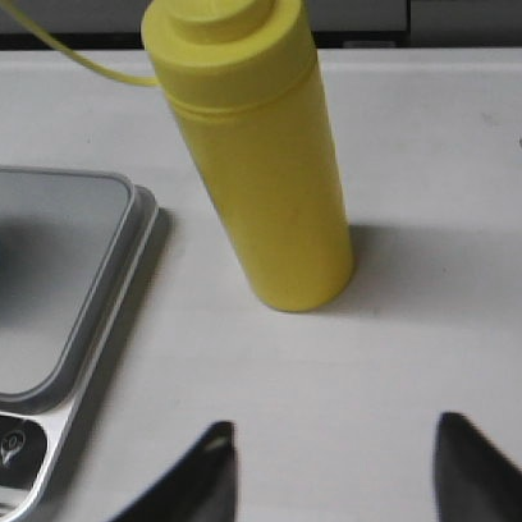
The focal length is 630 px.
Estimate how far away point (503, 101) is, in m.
0.427
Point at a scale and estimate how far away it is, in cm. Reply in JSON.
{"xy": [15, 348], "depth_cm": 32.3}
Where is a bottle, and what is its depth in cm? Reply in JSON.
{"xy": [234, 63], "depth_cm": 21.5}
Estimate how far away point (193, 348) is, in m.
0.348
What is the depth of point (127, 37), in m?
0.512
